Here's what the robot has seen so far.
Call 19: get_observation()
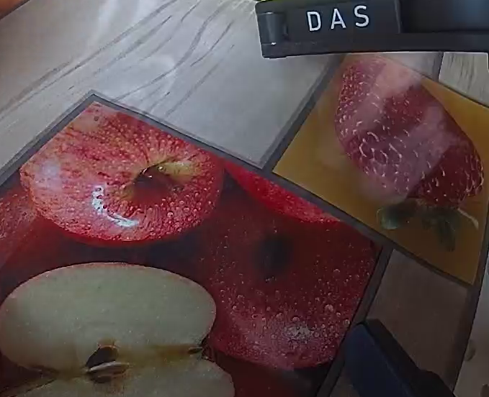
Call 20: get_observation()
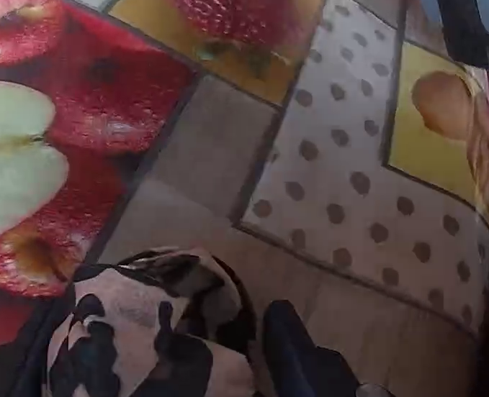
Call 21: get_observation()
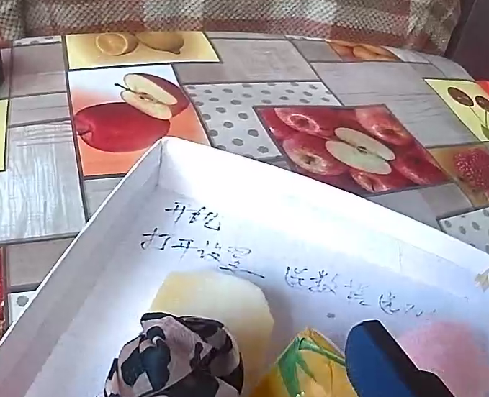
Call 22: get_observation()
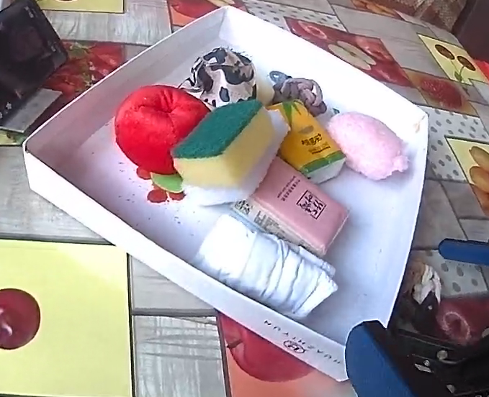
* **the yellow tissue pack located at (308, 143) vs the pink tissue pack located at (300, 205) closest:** the pink tissue pack
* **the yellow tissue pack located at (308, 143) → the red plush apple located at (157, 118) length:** 13 cm
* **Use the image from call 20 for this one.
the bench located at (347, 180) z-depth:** 18 cm
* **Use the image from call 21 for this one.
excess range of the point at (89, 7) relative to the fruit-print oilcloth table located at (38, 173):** 23 cm
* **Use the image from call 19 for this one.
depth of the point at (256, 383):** 11 cm
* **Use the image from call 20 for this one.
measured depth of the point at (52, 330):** 10 cm
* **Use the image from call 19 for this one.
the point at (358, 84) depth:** 18 cm
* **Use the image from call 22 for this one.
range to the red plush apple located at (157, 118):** 29 cm
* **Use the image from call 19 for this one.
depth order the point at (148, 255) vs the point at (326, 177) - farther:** the point at (326, 177)
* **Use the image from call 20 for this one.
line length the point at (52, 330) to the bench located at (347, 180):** 13 cm
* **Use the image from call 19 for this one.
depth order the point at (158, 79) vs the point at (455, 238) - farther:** the point at (158, 79)
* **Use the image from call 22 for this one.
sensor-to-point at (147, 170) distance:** 31 cm
